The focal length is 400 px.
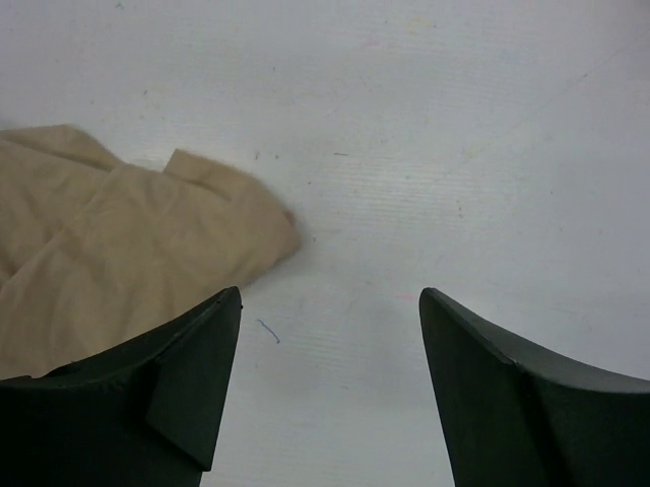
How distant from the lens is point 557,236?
28.7 cm

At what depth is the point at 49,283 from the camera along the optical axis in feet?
1.030

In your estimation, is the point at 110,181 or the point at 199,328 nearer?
the point at 199,328

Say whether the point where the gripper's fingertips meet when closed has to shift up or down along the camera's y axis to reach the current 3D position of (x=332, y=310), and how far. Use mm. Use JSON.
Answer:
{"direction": "down", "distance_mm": 28}

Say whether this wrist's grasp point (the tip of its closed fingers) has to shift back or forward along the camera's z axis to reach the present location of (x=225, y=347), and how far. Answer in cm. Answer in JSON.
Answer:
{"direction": "back", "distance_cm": 2.1}

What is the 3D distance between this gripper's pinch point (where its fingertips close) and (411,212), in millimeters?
162

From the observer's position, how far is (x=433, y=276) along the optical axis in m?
0.295

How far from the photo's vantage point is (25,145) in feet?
1.026

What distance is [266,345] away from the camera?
30.6 cm

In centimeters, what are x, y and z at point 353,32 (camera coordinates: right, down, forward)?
(1.5, -15.9, 29.1)

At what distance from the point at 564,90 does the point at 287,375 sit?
291 mm

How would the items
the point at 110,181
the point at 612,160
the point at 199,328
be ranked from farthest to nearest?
the point at 110,181 → the point at 612,160 → the point at 199,328

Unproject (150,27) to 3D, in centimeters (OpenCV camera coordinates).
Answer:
(-13.9, -17.0, 30.2)

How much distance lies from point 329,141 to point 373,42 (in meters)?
0.079

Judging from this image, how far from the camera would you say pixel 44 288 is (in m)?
0.315

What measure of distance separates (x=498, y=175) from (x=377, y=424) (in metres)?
0.207

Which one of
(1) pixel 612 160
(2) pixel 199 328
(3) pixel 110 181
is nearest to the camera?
(2) pixel 199 328

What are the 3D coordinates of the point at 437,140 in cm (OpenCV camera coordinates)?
(7.6, -8.0, 29.0)

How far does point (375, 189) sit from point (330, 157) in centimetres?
4.0

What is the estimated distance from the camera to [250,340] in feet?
1.008

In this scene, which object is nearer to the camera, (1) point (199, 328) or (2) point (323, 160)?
(1) point (199, 328)

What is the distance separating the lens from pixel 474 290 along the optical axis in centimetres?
29.3

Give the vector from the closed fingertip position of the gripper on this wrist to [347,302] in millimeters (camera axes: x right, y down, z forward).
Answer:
(12, 22, 151)

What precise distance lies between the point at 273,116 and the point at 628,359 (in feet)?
1.035

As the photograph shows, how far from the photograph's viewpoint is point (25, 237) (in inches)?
12.06

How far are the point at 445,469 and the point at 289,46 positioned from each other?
0.339 m
